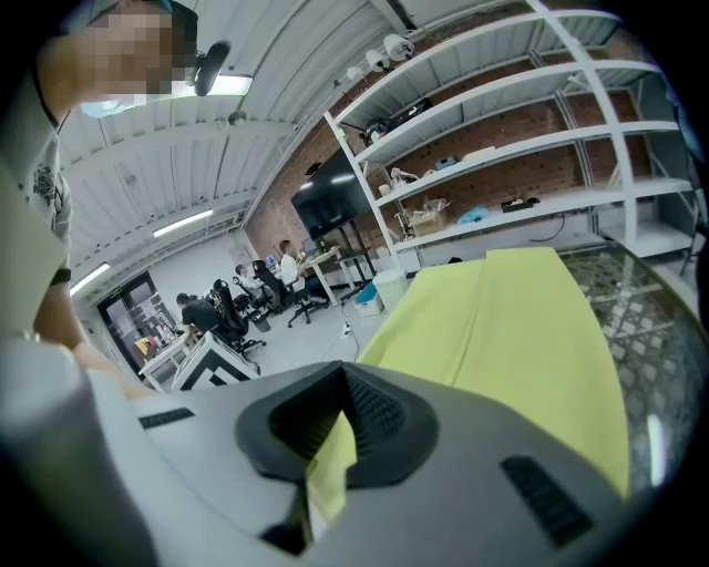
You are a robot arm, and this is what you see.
How far apart are the surface at [233, 333] and the surface at [215, 247] in real space, point to point? A rough figure will do.
Answer: 3.5 m
Estimate depth: the surface at [223, 218]. A rough figure will do.
Answer: 3.5 m
Guess how far the surface at [233, 333] is from the lens. A rough figure will do.
Answer: 1.9 m
